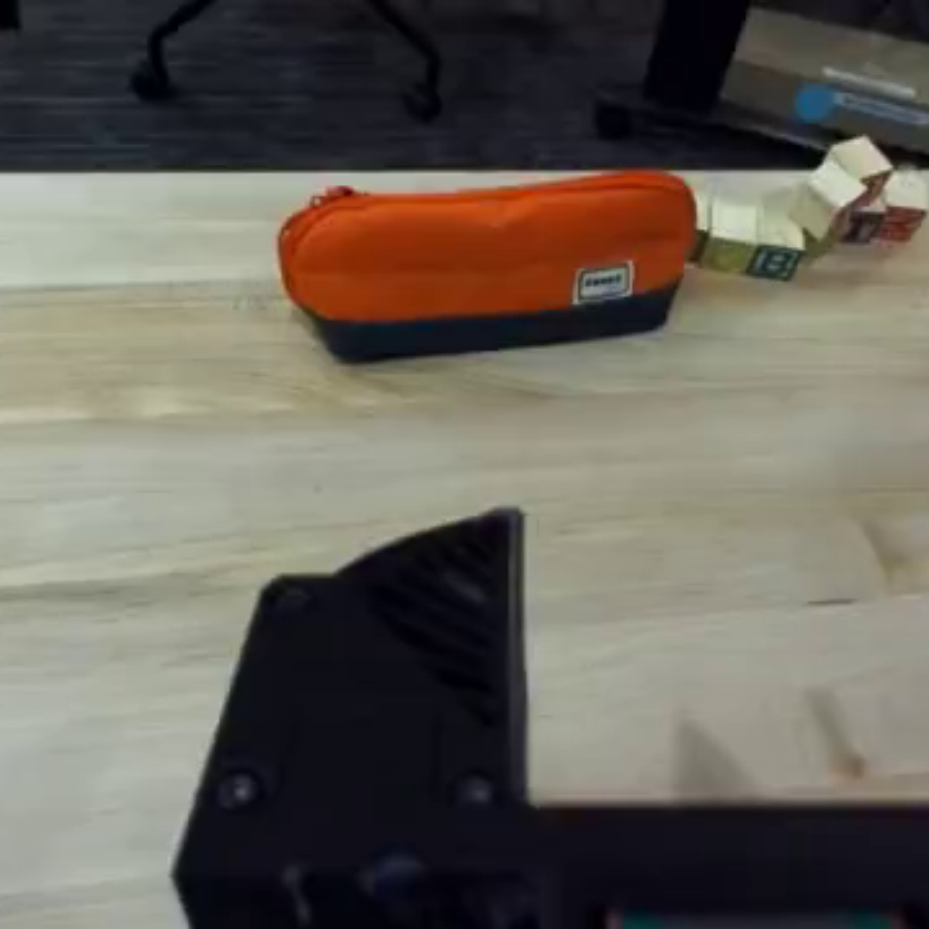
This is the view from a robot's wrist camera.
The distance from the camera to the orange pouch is 49.4 centimetres.
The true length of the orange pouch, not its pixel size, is 23.1 centimetres.
